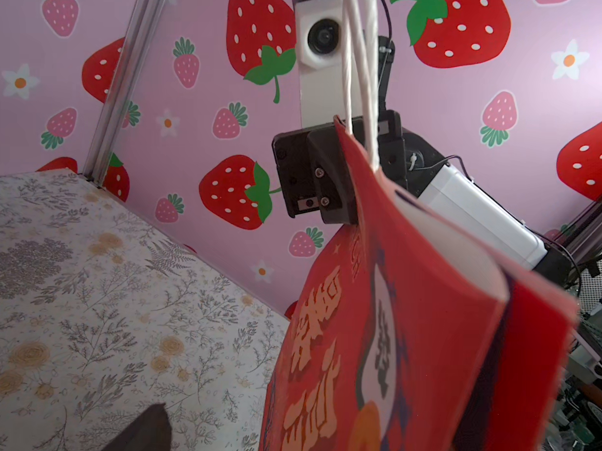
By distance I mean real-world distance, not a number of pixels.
From the spot at 44,333 to the spot at 173,286 it is 21.5 centimeters.
From the viewpoint of this photo, the spot at 44,333 is 47.6 centimeters away.
The distance from the camera to the spot at 32,168 is 72.7 centimeters.
From where the picture was taken, the spot at 167,274 is about 68.3 centimeters away.
From the lens, the spot at 211,334 is about 61.1 centimeters away.
The distance from the spot at 32,168 to the spot at 211,334 is 50.2 centimeters.
